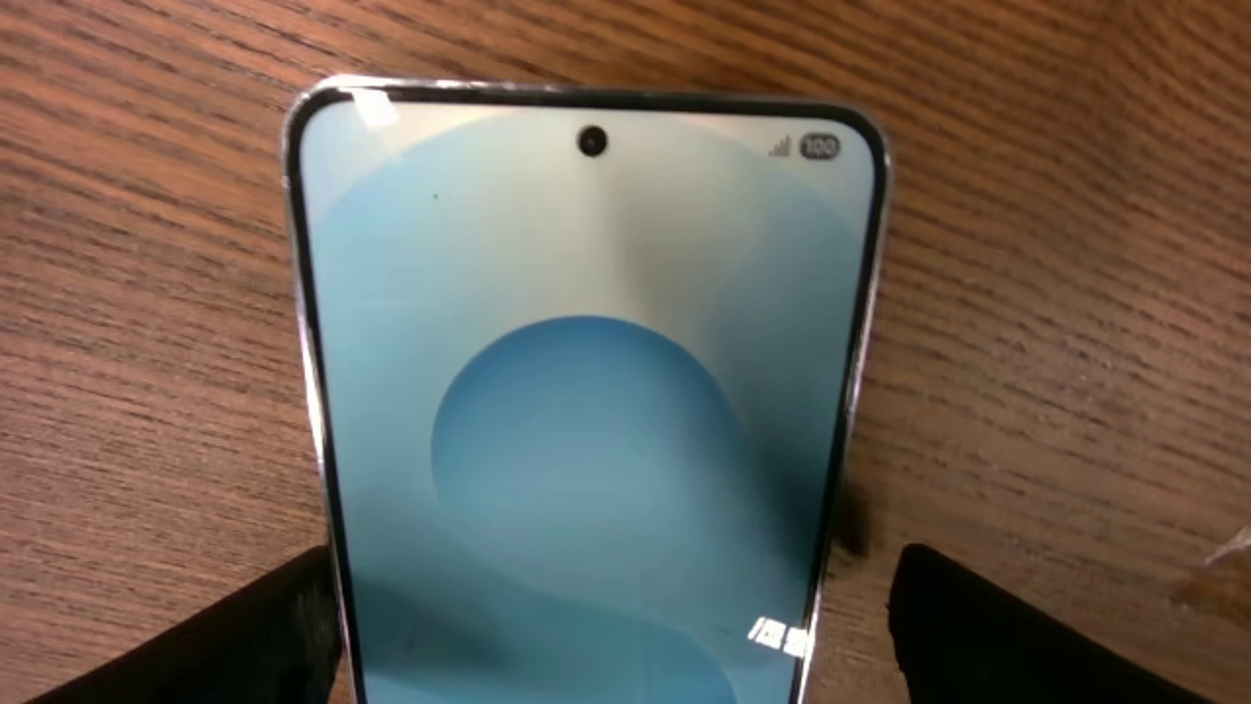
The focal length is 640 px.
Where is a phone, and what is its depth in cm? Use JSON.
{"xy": [589, 253], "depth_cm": 7.4}
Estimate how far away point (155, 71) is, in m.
0.075
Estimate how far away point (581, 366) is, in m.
0.077
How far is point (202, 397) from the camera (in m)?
0.088
